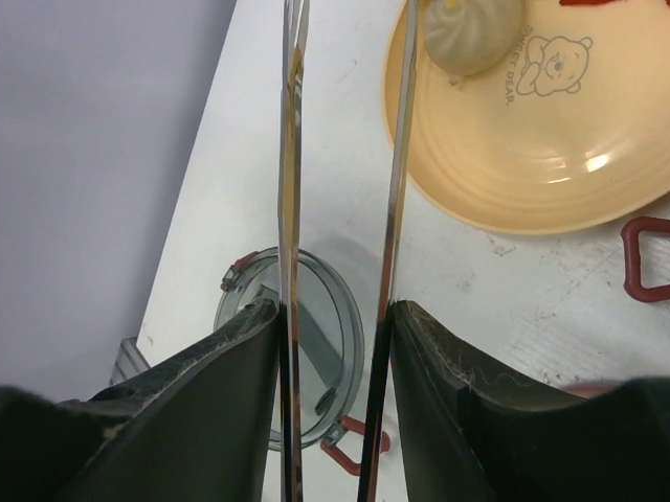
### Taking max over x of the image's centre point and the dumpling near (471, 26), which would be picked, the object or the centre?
the object

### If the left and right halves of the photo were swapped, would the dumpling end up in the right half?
no

